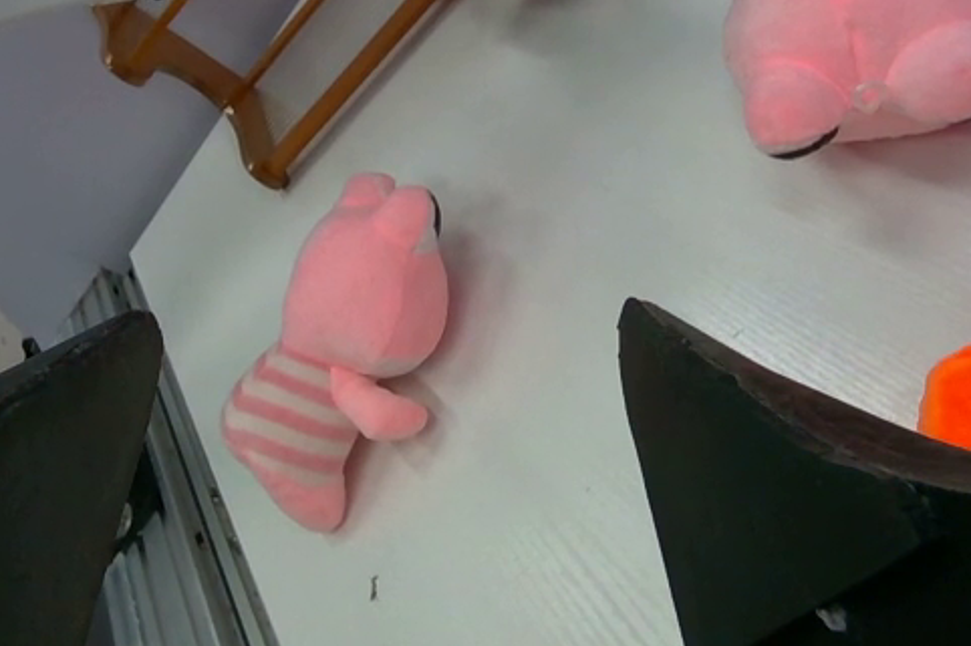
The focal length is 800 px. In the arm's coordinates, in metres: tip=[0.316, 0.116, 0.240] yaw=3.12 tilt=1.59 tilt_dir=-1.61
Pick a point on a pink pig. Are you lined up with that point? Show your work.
Pink pig: at (887, 17)
Spot straight below the gripper: (821, 587)
Offset right in the image: about 0.105 m
Offset up in the image: about 0.147 m
Image right, in the arm's axes = (cos(yaw), sin(yaw)) = (cos(3.12), sin(3.12)) = (-1.000, 0.022)
Image up, in the arm's axes = (-sin(yaw), cos(yaw)) = (-0.022, -1.000)
Move = offset right * image right + offset up * image up = 0.105 * (-1.000, 0.022) + 0.147 * (-0.022, -1.000) = (-0.108, -0.145) m
New position = tip + move = (0.316, 0.116) + (-0.108, -0.145) = (0.208, -0.029) m
Distance to move = sqrt((-0.108)^2 + (-0.145)^2) = 0.181 m
Lined up (within 0.02 m)? 0.181 >= 0.02, so no
